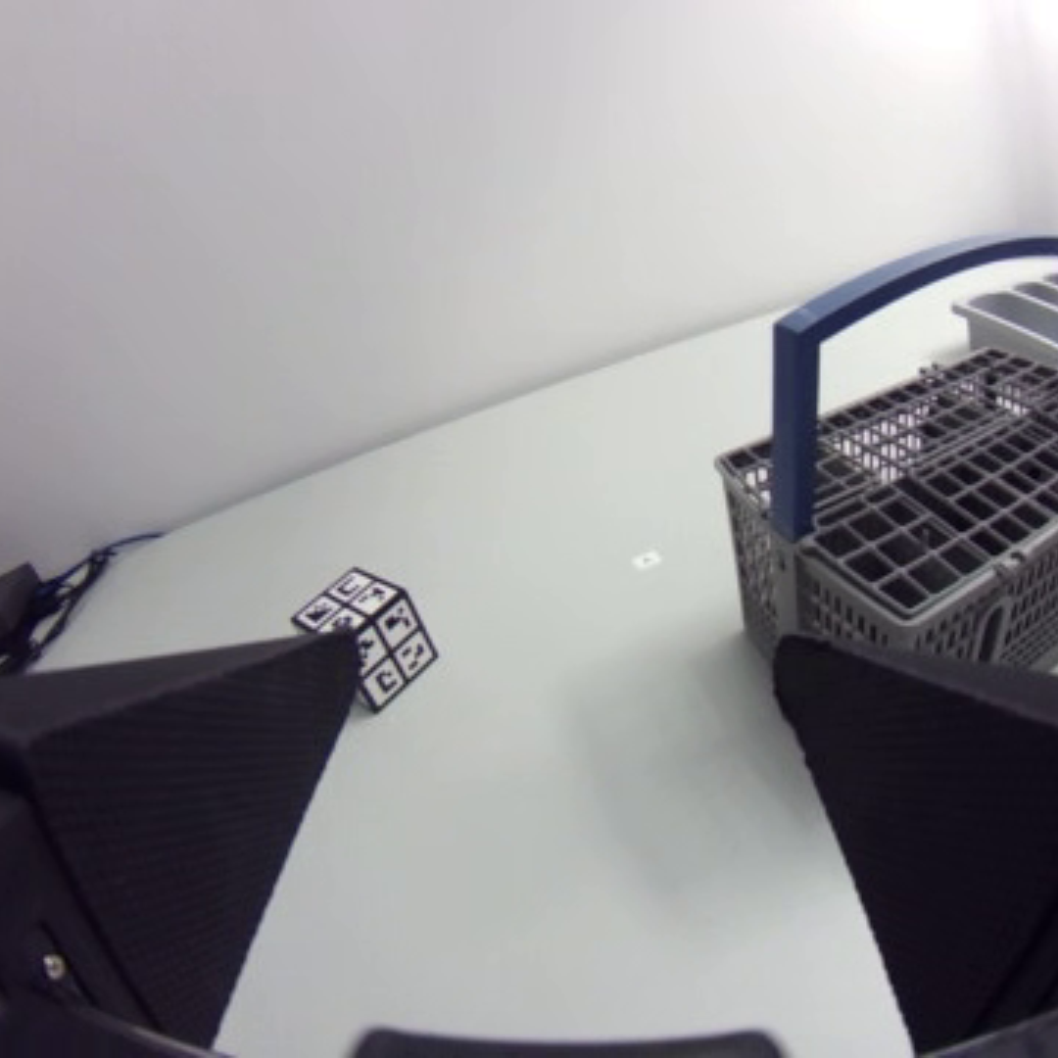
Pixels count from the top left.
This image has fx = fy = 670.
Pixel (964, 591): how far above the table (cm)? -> about 12.1 centimeters
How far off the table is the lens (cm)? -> about 29.1 centimeters
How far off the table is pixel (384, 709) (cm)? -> about 0.0 centimeters
